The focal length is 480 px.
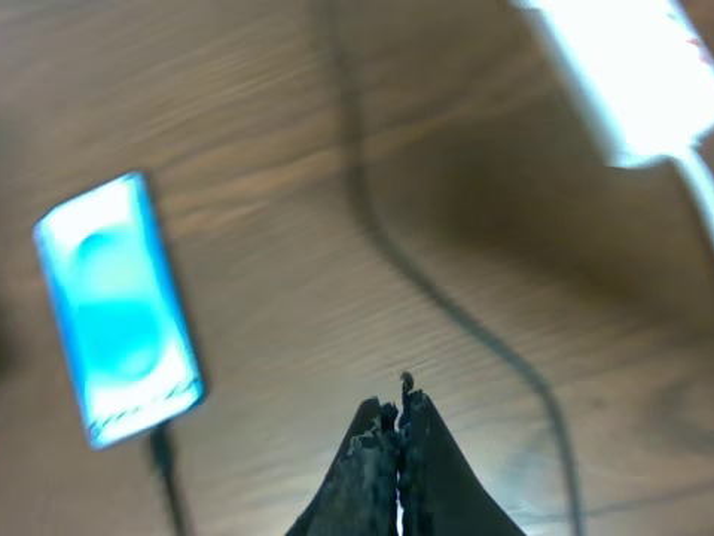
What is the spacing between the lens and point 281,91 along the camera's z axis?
1.050ft

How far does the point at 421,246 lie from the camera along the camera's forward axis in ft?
0.936

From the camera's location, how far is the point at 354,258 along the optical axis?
0.292 meters

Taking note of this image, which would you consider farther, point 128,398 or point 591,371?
point 128,398

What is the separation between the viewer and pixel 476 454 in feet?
0.853

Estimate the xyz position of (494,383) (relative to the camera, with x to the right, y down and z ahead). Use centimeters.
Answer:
(7.7, 6.4, 26.4)

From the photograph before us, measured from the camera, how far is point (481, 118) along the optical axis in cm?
29.1

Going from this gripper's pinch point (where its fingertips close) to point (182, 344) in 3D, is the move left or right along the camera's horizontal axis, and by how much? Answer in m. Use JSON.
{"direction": "left", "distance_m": 0.110}

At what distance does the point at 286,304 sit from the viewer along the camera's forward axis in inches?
11.61

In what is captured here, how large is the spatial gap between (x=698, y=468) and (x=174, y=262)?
320 millimetres

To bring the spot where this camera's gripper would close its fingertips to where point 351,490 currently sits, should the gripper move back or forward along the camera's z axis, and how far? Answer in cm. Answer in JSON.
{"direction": "back", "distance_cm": 3.3}

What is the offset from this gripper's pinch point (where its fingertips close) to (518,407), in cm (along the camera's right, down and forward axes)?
(8.4, 4.2, 16.5)

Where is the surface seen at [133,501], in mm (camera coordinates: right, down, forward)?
(-132, 138, 293)

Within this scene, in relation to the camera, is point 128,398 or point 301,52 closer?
point 128,398

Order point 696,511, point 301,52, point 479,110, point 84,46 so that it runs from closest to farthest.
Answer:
point 696,511 < point 479,110 < point 301,52 < point 84,46

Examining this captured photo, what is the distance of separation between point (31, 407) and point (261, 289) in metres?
0.166

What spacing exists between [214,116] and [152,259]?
0.103 meters

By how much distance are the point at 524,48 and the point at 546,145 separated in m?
0.065

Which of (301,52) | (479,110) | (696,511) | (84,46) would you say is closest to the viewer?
(696,511)

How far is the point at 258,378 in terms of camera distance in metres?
0.291

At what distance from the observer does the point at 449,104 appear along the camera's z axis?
0.297 m

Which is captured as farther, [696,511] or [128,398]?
[128,398]

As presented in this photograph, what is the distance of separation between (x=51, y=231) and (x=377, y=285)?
220 millimetres

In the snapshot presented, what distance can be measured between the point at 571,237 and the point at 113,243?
11.05 inches

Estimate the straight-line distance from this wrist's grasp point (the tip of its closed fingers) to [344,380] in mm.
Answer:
189

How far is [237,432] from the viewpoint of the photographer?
288 millimetres

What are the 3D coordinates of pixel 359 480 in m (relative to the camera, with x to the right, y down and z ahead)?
(0.000, 0.028, 0.064)
